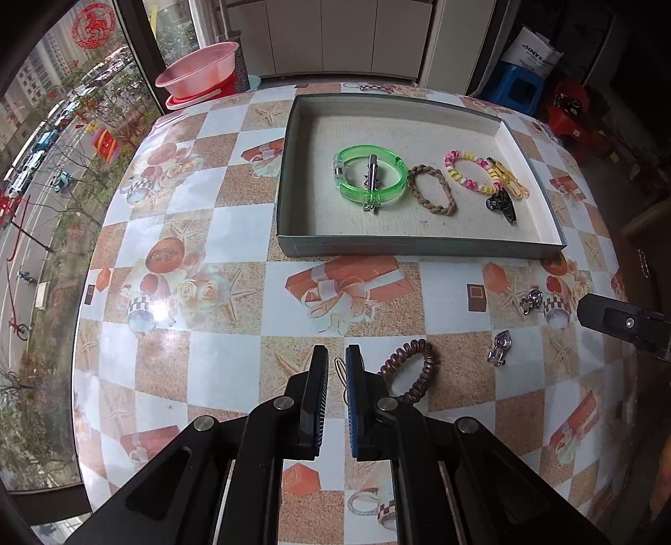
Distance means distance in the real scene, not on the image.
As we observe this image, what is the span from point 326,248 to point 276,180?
109 mm

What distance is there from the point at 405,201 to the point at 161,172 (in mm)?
306

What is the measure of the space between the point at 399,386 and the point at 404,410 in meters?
0.120

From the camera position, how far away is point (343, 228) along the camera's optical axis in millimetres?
225

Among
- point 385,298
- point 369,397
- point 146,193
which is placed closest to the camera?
point 369,397

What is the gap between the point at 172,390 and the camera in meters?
0.179

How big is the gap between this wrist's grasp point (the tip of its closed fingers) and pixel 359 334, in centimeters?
7.1

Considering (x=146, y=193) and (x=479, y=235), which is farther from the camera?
(x=146, y=193)

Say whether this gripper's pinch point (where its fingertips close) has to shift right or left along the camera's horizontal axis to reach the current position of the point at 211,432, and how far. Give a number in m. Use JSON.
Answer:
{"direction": "left", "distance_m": 0.036}

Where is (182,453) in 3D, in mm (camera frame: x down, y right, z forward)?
(46, -43, 50)

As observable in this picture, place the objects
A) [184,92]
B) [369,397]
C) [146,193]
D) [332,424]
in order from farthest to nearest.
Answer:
[184,92] → [146,193] → [332,424] → [369,397]

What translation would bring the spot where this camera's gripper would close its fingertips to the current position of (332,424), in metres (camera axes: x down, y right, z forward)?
(0.070, -0.004, 0.046)

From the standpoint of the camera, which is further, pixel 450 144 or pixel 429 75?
pixel 429 75

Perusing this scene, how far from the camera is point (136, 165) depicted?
0.869 ft

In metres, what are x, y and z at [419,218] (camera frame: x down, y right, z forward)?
(-0.064, 0.076, 0.229)

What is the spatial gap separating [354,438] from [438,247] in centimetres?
17.3

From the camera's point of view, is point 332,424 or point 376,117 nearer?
point 332,424

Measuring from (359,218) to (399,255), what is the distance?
0.049m

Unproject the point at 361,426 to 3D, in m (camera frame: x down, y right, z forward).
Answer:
(0.044, 0.007, 0.072)

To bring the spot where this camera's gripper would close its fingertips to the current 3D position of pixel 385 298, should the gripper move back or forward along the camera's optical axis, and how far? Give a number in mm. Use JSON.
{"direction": "forward", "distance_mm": 78}

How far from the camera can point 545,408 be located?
17.3cm

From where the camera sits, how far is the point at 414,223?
228 mm

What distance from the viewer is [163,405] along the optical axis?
17.4 centimetres

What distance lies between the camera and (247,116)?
283 mm

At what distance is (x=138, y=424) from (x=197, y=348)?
0.110 m

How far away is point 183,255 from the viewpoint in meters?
0.220

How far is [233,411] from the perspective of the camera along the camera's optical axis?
6.97 inches
